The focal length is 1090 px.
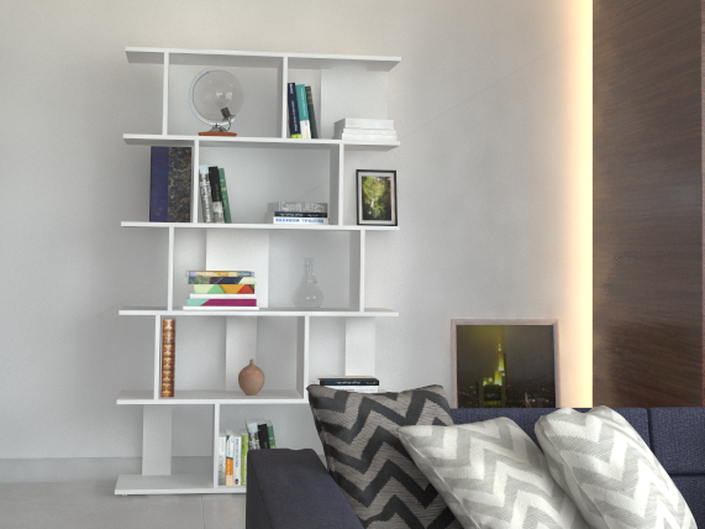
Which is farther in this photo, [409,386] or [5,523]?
[409,386]

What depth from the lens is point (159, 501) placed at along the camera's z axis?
4368 mm

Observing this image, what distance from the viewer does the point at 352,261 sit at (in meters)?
4.77

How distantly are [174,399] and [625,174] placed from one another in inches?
81.5

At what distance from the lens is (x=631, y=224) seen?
4483mm

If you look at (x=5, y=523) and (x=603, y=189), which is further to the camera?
(x=603, y=189)

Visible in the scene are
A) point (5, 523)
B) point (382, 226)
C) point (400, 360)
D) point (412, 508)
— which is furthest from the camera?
point (400, 360)

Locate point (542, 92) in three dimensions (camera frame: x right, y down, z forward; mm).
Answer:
(874, -793, 4991)

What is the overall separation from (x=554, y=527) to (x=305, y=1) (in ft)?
9.95

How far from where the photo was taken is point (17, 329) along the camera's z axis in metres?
4.65

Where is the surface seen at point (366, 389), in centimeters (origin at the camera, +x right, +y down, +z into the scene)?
(6, 52, 462)

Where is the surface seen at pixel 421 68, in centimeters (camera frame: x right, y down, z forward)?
(31, -89, 490)

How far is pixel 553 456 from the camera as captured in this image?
8.17ft

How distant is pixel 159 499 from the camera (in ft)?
14.4

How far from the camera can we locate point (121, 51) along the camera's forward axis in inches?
185

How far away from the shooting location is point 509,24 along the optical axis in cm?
496

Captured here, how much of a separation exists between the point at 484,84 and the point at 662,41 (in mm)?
971

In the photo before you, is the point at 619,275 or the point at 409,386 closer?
the point at 619,275

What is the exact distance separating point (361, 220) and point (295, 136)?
501 millimetres

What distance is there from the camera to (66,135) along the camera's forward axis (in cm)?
467

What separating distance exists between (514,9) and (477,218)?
3.21 ft

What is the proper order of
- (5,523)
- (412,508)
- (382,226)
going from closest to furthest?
(412,508) < (5,523) < (382,226)

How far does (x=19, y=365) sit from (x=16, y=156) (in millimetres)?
891
